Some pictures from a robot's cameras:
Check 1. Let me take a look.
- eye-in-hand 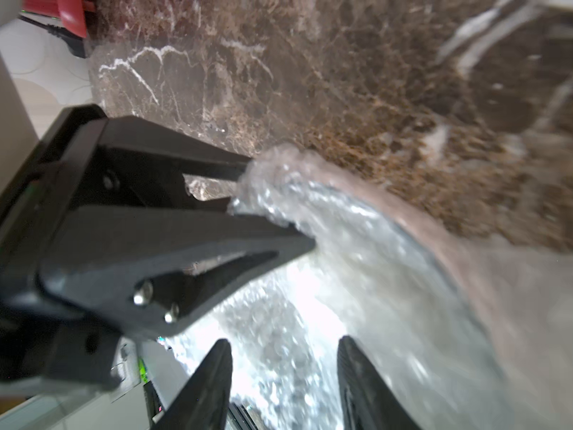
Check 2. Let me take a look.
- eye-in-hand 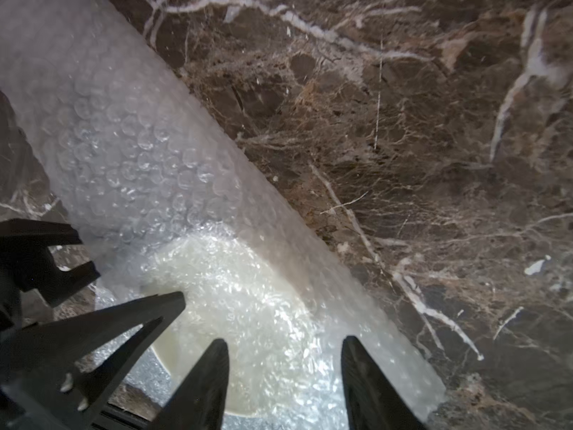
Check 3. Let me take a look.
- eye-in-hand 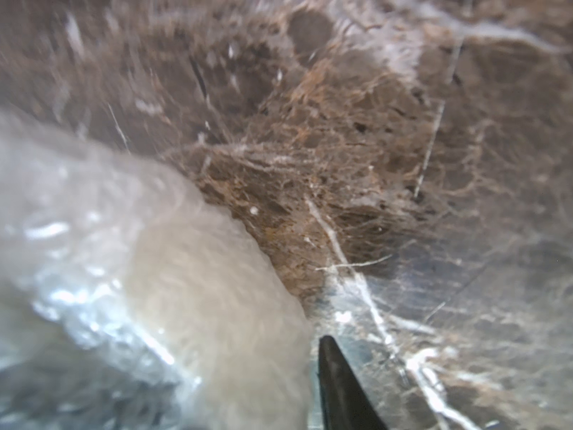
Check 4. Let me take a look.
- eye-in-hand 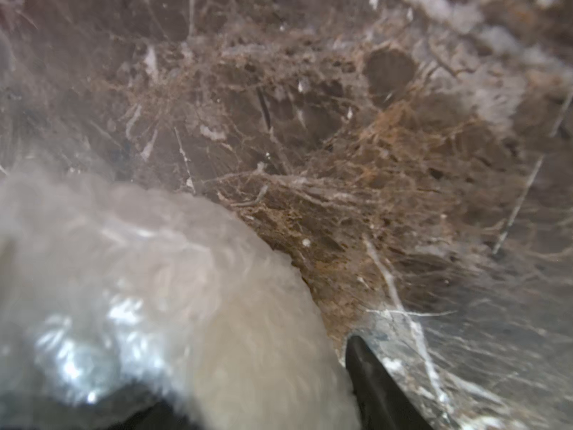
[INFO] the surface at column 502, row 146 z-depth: 7.6 cm
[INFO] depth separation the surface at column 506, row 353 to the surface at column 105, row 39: 3.7 cm
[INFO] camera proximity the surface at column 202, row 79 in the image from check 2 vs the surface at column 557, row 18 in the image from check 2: The surface at column 557, row 18 in the image from check 2
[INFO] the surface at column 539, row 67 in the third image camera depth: 7.2 cm
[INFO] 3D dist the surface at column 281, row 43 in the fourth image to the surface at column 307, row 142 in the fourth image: 3.6 cm
